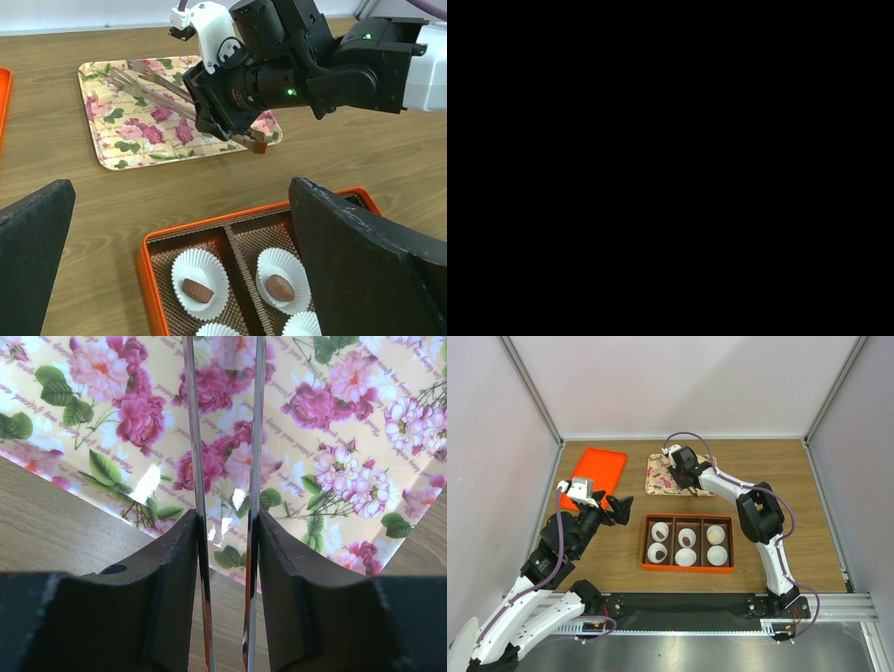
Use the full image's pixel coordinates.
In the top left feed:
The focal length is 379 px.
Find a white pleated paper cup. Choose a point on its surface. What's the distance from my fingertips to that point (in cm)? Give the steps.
Where the fingertips would meet: at (179, 188), depth ≈ 14.9 cm
White pleated paper cup: at (182, 267), depth ≈ 44.0 cm
Ahead = object depth - fingertip depth = 44.0 - 14.9 = 29.1 cm
Right of the fingertips ≈ 0.0 cm
Down from the fingertips ≈ 12.7 cm
Straight-line distance = sqrt(ahead^2 + right^2 + down^2) = sqrt(29.1^2 + 0.0^2 + 12.7^2) = 31.8 cm
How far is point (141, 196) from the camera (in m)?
0.51
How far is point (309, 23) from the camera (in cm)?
33.6
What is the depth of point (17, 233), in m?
0.10
